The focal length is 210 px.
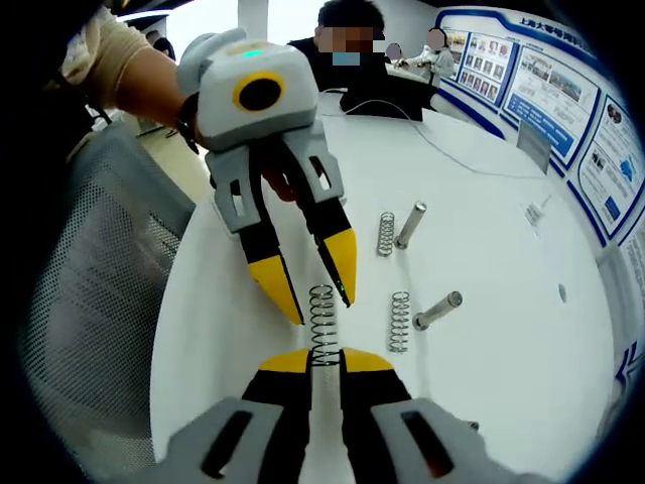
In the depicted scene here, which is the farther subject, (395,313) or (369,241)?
(369,241)

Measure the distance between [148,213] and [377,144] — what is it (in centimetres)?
37.3

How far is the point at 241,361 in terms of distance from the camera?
14.1 centimetres

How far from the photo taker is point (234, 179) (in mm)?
123

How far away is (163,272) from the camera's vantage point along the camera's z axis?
7.95 inches

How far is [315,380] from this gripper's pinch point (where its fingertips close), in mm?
42

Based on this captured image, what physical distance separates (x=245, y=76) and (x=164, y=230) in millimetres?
222

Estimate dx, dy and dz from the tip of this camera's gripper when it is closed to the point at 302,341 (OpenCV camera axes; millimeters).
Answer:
(-23, 11, 31)

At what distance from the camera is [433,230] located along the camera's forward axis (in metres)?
0.235

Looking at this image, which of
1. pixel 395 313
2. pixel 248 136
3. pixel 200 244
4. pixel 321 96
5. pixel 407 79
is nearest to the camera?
pixel 248 136

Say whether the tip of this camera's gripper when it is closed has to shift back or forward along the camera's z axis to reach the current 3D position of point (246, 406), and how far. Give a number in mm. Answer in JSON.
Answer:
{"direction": "back", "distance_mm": 76}

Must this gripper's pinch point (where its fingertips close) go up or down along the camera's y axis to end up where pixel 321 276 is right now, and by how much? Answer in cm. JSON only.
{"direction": "up", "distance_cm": 3.7}

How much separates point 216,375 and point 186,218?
19.1 cm

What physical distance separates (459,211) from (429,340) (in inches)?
7.71

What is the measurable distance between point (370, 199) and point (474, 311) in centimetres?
17.9

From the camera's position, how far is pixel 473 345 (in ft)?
0.514

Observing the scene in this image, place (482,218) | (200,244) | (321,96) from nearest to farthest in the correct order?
1. (200,244)
2. (482,218)
3. (321,96)

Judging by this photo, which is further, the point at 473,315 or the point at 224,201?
the point at 473,315

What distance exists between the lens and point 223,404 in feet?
0.157

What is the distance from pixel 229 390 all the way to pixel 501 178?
607 mm

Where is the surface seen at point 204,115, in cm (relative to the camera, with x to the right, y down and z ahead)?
(-6.8, -7.4, 8.6)

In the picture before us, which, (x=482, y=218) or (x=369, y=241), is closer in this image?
(x=369, y=241)

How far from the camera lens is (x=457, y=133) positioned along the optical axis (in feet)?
1.532

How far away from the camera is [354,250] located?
13.3 centimetres

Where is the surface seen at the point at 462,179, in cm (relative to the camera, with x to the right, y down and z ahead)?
(24.5, -12.5, 31.4)

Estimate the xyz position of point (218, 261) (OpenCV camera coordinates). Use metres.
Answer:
(-0.107, 0.013, 0.191)

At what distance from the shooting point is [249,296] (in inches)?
6.86
